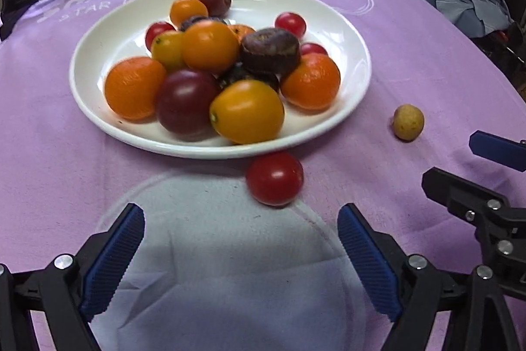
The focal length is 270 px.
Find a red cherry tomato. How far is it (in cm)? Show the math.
Position in the image: (274, 176)
Endpoints: (247, 185), (303, 174)
Span in pixels = √((303 - 247)² + (185 - 174)²) = 57 px
True span ≈ 3.1 cm
Distance from the camera = focal length × true span / span in pixels = 270 × 3.1 / 57 = 14.7 cm
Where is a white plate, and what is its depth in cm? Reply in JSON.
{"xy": [117, 37], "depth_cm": 23.4}
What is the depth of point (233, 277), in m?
0.126
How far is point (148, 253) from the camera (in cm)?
13.2
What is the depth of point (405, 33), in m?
0.276
